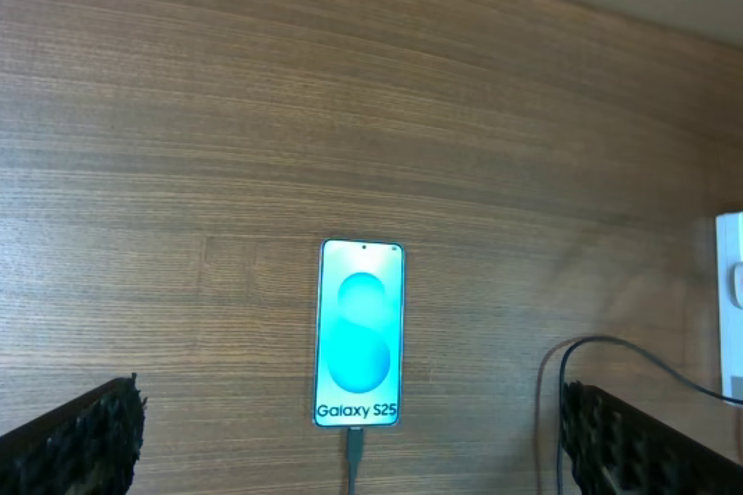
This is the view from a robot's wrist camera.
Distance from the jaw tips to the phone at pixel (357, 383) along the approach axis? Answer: About 7.9 in.
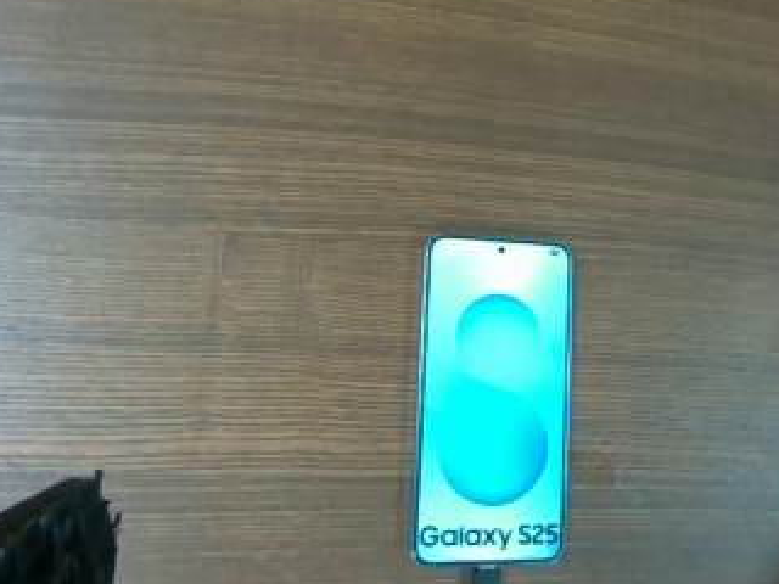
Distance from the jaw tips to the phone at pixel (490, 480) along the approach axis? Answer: About 8.0 in.
